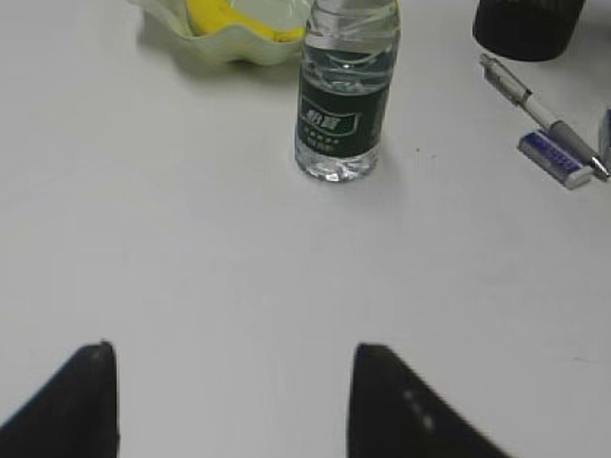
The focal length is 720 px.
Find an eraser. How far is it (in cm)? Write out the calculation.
Location: (538, 148)
Edge pixels: (525, 136), (583, 182)
Span in the image = sqrt((583 - 525)^2 + (182 - 136)^2) = 74 px
True span: about 4.9 cm
Depth = focal length * true span / span in the image = 720 * 4.9 / 74 = 47.7 cm
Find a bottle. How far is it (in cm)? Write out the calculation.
Location: (353, 28)
Edge pixels: (305, 39), (396, 56)
Span in the image = sqrt((396 - 305)^2 + (56 - 39)^2) = 93 px
True span: about 5.5 cm
Depth = focal length * true span / span in the image = 720 * 5.5 / 93 = 42.6 cm
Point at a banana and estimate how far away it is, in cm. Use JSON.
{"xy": [210, 10], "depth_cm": 57.8}
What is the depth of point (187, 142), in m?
0.526
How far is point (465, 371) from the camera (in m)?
0.393
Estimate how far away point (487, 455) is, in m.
0.084
